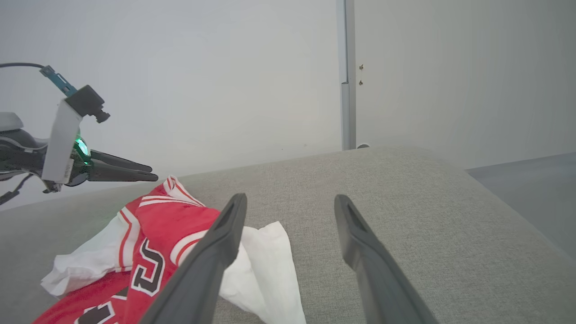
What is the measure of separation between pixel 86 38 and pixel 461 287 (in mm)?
706

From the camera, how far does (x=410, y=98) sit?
602 millimetres

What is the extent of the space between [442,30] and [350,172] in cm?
48.8

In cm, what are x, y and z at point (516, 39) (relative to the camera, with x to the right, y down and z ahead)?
(62.0, -32.9, 56.1)

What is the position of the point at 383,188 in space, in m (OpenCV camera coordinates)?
(0.133, 0.037, 0.305)

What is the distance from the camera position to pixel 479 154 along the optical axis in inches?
27.68

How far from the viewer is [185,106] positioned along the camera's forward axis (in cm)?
51.5

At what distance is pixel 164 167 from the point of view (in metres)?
0.572

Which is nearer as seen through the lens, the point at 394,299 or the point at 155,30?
the point at 394,299

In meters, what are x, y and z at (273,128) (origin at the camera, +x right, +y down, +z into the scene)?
(-0.032, -0.080, 0.554)

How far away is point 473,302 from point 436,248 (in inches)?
2.08

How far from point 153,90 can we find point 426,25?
2.183 feet

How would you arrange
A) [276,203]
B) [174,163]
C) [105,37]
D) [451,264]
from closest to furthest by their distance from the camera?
1. [451,264]
2. [276,203]
3. [105,37]
4. [174,163]

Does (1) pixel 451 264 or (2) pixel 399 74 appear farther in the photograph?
(2) pixel 399 74

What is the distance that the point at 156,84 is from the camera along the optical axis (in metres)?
0.488

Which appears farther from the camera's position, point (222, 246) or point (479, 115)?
point (479, 115)

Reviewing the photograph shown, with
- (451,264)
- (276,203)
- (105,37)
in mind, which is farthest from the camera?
(105,37)

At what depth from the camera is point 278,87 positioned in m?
0.516

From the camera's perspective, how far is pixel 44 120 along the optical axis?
1.624 ft

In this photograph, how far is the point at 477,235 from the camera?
0.212 metres

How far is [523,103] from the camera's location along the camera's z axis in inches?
25.28

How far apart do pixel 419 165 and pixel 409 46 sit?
1.228 feet

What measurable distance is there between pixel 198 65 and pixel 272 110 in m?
0.189
